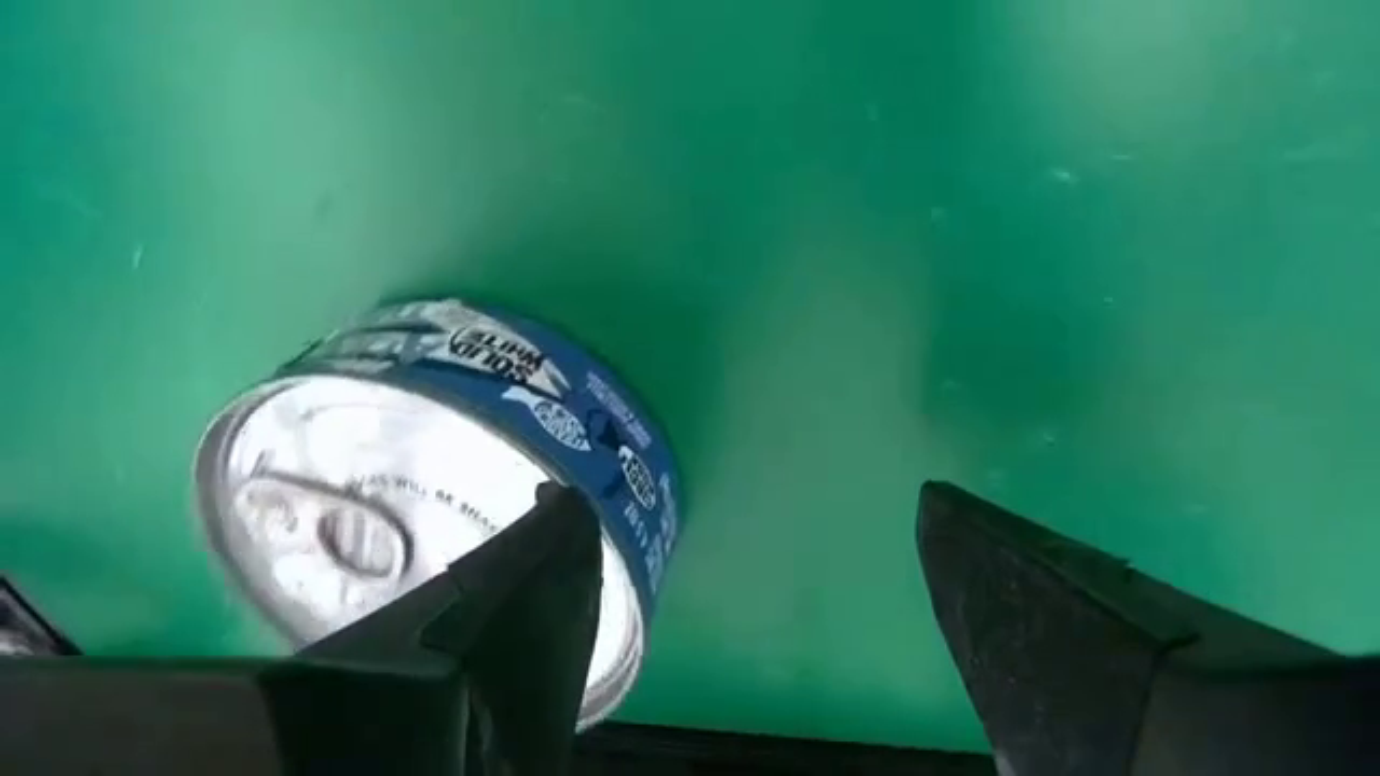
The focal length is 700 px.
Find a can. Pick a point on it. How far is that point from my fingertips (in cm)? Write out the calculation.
Where the fingertips would meet: at (769, 511), depth ≈ 10.9 cm
Can: at (376, 460), depth ≈ 12.9 cm
Forward = object depth − fingertip depth = 12.9 − 10.9 = 2.0 cm
Right of the fingertips ≈ -7.1 cm
Down from the fingertips ≈ -0.6 cm
Straight-line distance = √(forward² + right² + down²) = √(2.0² + (-7.1)² + (-0.6)²) = 7.4 cm
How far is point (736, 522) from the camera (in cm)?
14.3
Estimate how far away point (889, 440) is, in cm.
12.5
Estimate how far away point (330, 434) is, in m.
0.128
